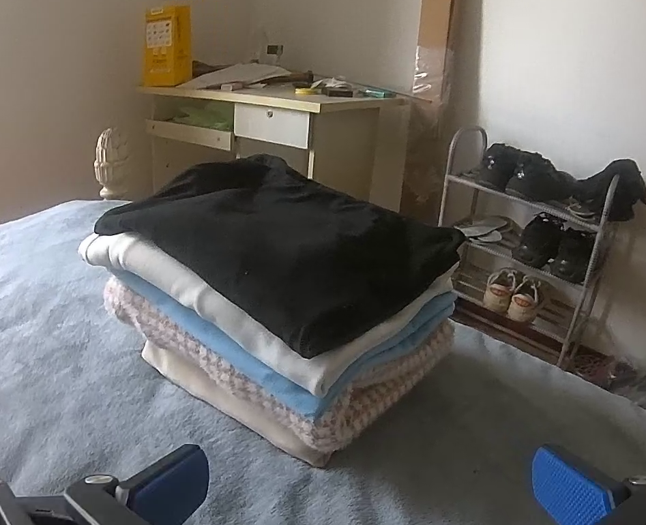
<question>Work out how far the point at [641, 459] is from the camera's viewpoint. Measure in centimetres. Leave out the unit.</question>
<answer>37.8</answer>
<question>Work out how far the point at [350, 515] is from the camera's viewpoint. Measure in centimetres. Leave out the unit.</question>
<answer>32.4</answer>
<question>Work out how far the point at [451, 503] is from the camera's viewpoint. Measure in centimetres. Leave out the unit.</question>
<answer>33.7</answer>
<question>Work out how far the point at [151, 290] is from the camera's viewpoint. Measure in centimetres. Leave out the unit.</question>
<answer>38.9</answer>
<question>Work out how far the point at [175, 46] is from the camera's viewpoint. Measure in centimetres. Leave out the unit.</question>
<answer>138.5</answer>
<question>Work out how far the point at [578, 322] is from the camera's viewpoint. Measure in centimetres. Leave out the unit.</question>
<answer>114.5</answer>
